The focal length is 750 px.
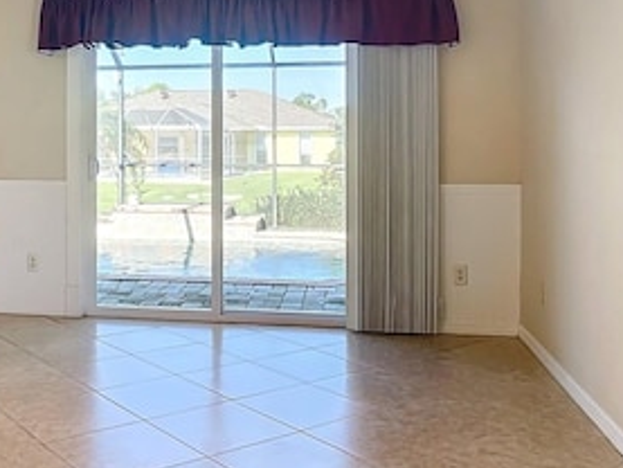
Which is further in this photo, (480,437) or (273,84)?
(273,84)

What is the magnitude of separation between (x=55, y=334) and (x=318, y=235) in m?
1.74

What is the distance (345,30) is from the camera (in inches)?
175

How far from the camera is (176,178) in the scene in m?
4.82

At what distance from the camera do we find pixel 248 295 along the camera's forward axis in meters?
5.02

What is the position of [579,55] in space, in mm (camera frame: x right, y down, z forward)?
(1154, -799, 3433)

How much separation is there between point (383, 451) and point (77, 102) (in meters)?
2.93

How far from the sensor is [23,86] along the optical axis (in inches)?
184

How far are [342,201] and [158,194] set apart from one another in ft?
3.92

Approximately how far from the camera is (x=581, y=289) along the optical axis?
358cm

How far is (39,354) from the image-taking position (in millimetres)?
4020

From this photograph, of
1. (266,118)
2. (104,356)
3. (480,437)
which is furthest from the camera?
(266,118)

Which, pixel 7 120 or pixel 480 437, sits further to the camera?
pixel 7 120

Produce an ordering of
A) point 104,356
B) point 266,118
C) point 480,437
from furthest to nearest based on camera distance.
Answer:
point 266,118 → point 104,356 → point 480,437

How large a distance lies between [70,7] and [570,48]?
2906mm

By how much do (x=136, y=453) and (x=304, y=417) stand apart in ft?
2.53

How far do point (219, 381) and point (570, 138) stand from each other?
200 cm

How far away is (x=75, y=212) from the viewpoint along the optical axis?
4769 mm

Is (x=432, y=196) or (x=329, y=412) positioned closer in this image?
(x=329, y=412)

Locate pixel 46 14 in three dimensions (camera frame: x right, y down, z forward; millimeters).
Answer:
(-1707, -1411, 4494)

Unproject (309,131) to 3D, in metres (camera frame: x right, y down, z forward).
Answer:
(-0.02, -0.66, 4.76)

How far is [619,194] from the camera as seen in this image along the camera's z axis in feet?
9.95

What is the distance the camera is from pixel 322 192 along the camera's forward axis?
4816 millimetres
